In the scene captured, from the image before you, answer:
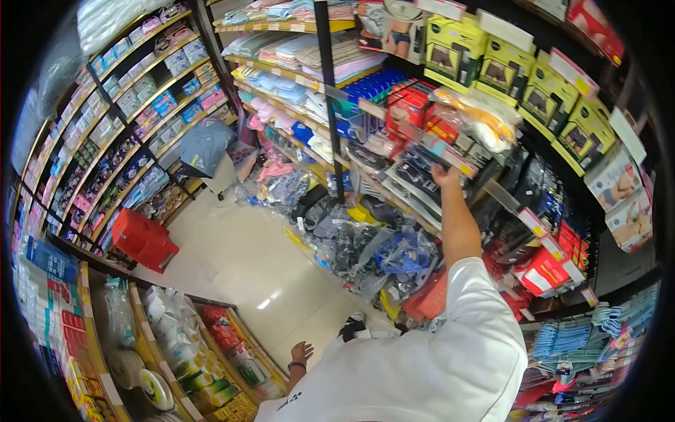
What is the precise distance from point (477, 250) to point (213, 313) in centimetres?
150.2

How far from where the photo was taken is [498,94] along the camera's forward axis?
16.01 inches

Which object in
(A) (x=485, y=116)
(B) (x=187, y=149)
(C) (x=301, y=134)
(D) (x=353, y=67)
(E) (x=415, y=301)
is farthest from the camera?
(B) (x=187, y=149)

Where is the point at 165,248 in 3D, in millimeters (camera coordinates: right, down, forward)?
(-1646, 332, 1552)

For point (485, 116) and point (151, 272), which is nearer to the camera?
point (485, 116)

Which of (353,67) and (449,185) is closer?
(449,185)

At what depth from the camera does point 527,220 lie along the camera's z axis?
37.6 cm

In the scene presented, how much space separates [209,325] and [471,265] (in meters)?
1.422

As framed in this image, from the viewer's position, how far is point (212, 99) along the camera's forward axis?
150.8cm

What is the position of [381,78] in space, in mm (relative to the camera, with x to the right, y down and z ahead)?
(166, -529, 710)

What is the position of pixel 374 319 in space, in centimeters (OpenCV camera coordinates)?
(25.2, 72.9, 135.7)

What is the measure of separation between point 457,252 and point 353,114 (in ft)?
1.852

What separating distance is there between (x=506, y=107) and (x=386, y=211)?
839 millimetres

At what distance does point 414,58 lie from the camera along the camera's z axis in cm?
46.1

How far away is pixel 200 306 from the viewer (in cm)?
102.7

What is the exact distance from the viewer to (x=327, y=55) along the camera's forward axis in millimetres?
558

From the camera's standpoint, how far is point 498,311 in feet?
0.646

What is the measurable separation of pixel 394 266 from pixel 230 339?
1.118 meters

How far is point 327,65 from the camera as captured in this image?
58.9 centimetres

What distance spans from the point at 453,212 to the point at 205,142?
1.801 metres

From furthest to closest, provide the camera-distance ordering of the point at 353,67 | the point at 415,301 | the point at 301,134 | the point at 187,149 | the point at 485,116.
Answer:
1. the point at 187,149
2. the point at 301,134
3. the point at 415,301
4. the point at 353,67
5. the point at 485,116

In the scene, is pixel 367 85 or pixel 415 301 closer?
pixel 367 85

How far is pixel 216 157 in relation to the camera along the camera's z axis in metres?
1.527
